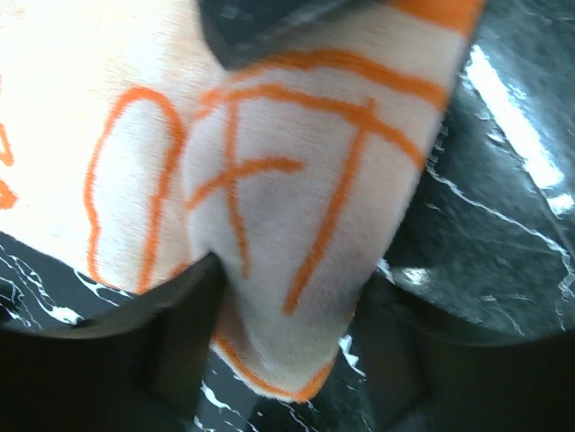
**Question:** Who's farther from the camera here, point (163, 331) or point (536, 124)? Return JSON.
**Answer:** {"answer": "point (536, 124)"}

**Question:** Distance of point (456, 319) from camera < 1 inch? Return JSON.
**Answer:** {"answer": false}

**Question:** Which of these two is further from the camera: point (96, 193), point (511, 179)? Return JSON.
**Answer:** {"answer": "point (96, 193)"}

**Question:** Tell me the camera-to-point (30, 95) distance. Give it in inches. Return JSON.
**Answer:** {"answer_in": 5.6}

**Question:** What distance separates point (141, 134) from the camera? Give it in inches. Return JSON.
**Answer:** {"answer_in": 5.3}

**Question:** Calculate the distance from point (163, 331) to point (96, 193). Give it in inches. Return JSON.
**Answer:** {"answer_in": 3.7}

